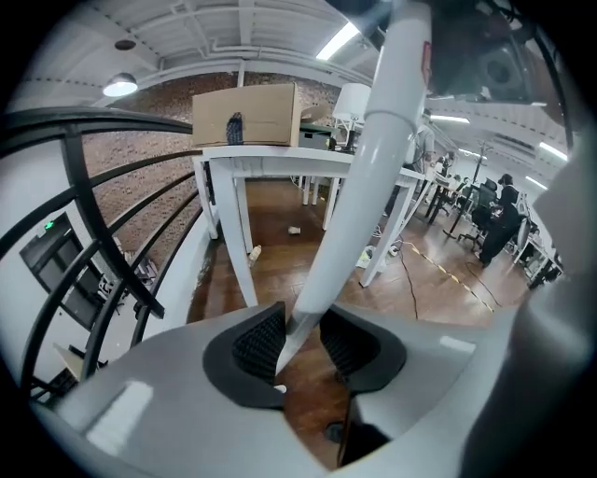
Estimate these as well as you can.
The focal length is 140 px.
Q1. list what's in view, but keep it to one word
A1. Table, box, lamp, railing, tube, people

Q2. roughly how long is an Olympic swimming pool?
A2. 50 metres

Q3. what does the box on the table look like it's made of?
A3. It looks like it's made of cardboard.

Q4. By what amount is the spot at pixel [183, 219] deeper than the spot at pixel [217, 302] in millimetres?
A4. 2268 mm.

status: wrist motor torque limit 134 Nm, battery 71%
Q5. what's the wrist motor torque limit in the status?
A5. The wrist motor torque limit is 134 Nm.

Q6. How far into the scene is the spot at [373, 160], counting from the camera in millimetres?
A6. 65 mm.

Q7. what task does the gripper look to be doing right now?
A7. gripping a white tube

